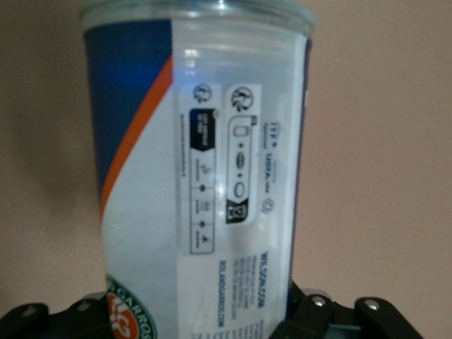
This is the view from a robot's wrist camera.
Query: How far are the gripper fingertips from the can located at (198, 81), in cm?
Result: 12.5cm.
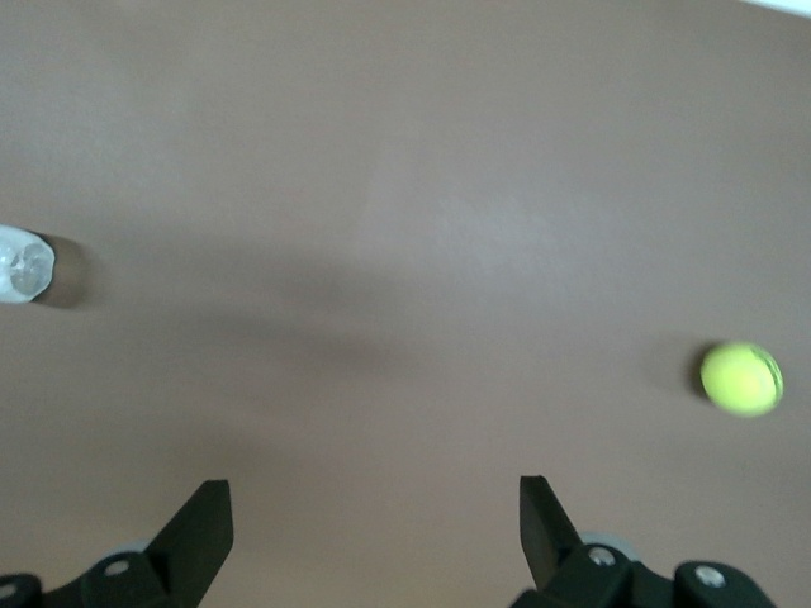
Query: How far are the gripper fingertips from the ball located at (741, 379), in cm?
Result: 44.1cm.
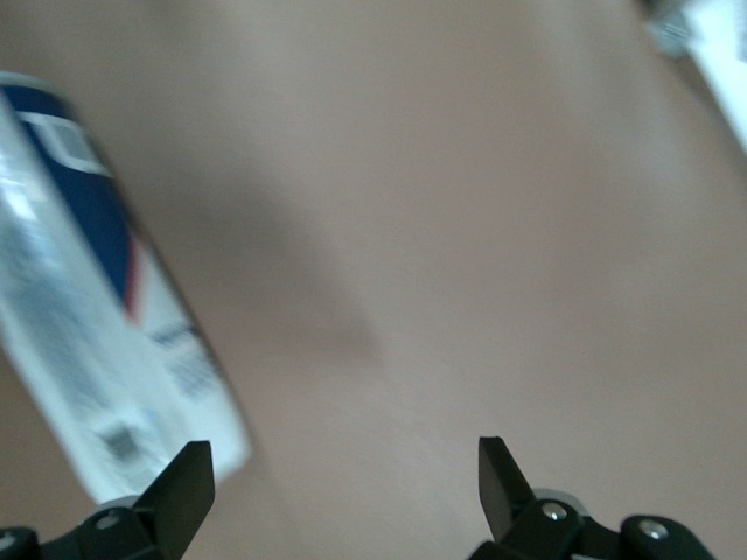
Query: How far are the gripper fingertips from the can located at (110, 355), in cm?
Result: 13.0cm.
